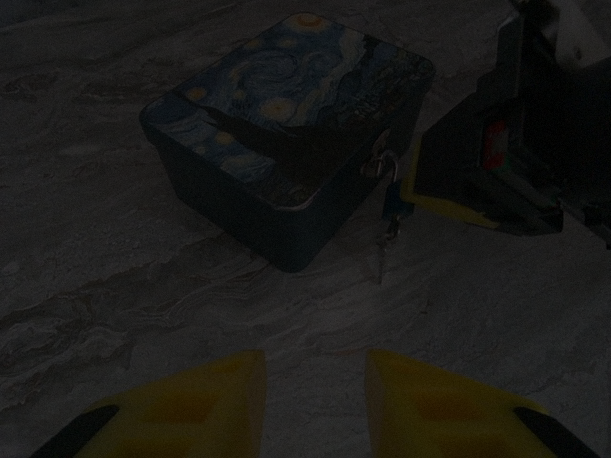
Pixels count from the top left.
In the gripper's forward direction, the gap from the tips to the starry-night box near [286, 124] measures 16.4 centimeters.
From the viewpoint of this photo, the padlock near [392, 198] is 24.5 centimeters away.
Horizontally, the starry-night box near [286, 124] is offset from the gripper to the left.
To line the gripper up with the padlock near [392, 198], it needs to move 5.1 centimeters right.
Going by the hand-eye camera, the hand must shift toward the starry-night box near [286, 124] up.
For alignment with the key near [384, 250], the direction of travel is right.
